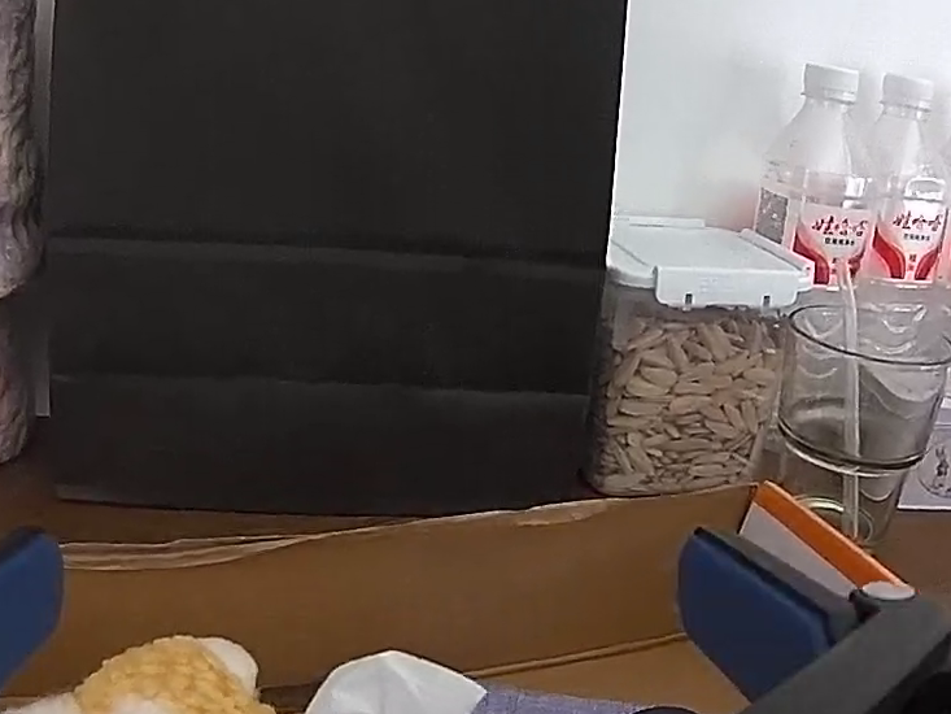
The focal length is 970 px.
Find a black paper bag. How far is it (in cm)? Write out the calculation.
Pixel: (340, 38)
Endpoints: (54, 57), (618, 91)
Apparent span = sqrt((618 - 54)**2 + (91 - 57)**2) = 565 px
True span ~ 24.9 cm
Depth = focal length * true span / apparent span = 970 * 24.9 / 565 = 42.7 cm
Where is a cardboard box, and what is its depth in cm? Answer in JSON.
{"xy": [557, 595], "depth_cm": 33.7}
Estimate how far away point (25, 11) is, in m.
0.428
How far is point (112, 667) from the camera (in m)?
0.248
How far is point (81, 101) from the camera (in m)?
0.409
